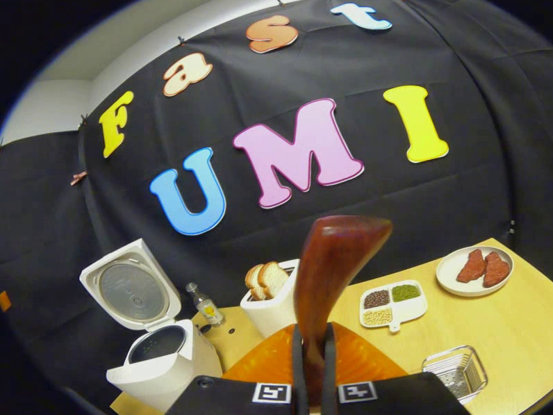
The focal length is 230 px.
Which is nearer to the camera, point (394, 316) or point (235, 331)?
point (394, 316)

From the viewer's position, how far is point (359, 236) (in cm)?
7.9

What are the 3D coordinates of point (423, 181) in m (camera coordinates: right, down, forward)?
(0.448, -0.100, 0.576)

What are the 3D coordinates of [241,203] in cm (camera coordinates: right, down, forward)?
(-12.3, -1.7, 76.8)

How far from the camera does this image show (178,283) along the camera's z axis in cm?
85.3

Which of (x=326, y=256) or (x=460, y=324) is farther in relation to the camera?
(x=460, y=324)

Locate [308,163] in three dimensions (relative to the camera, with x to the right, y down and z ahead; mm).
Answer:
(95, -157, 673)

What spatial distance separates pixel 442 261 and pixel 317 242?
548mm

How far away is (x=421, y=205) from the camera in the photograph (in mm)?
588

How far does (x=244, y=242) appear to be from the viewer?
0.791 metres

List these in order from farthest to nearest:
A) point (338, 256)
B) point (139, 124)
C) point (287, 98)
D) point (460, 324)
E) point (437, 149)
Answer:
1. point (139, 124)
2. point (287, 98)
3. point (437, 149)
4. point (460, 324)
5. point (338, 256)

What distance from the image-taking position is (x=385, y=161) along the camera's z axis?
0.603m

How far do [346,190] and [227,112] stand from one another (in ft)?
1.698

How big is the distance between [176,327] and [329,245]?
53.9 cm

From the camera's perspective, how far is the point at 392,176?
23.80 inches

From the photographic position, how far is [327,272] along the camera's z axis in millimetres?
83

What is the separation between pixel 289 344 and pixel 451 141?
2.532ft

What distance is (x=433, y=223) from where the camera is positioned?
22.95 inches

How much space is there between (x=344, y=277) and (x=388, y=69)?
31.53 inches

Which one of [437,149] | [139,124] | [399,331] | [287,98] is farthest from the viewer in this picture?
[139,124]

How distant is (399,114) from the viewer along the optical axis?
563mm

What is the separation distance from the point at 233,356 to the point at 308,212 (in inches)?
21.25
